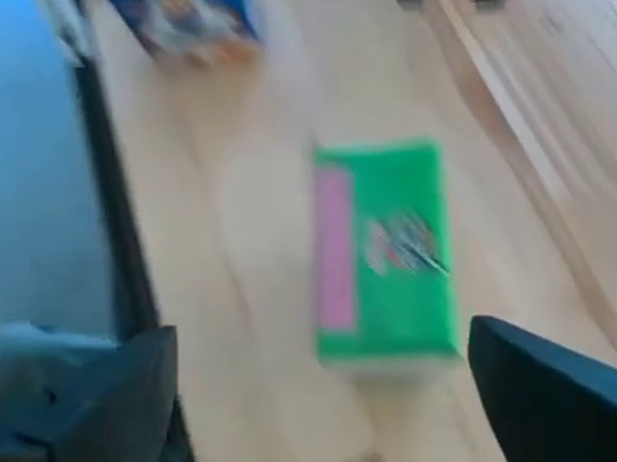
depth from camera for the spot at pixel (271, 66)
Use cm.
34 centimeters
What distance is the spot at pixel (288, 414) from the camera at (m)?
0.26 meters
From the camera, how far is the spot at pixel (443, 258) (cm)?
16 centimeters
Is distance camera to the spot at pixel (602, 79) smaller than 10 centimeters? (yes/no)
no
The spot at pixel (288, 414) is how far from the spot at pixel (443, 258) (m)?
0.15 meters
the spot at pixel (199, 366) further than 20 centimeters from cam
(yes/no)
yes
